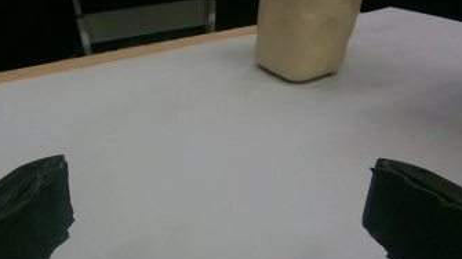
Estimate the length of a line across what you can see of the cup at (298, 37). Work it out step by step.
Real size ≈ 9.6 cm
Opposite edges: (257, 37), (349, 37)
Size in the image = 349 - 257 = 92 px
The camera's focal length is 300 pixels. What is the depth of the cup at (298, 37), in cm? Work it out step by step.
Depth = focal length · real size / size in the image = 300 · 9.6 / 92 = 31.3 cm
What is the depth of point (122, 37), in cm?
167.7
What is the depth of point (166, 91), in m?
0.325
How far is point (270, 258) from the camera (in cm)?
16.5
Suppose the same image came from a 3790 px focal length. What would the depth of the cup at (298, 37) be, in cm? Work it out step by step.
Depth = focal length · real size / size in the image = 3790 · 9.6 / 92 = 395.5 cm
